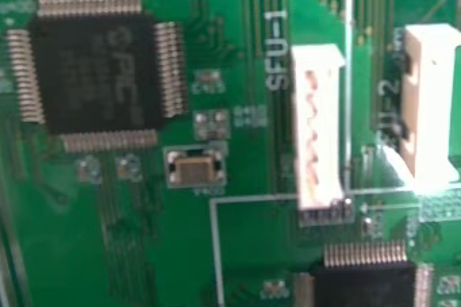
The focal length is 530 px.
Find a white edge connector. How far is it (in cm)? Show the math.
Location: (315, 73)
Edges: (318, 45), (318, 208)
Apparent size = 208 - 45 = 163 px
True size ≈ 1.3 cm
Distance from the camera = focal length * true size / apparent size = 530 * 1.3 / 163 = 4.2 cm
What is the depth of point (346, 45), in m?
0.045
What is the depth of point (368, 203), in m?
0.050
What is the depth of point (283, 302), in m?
0.053
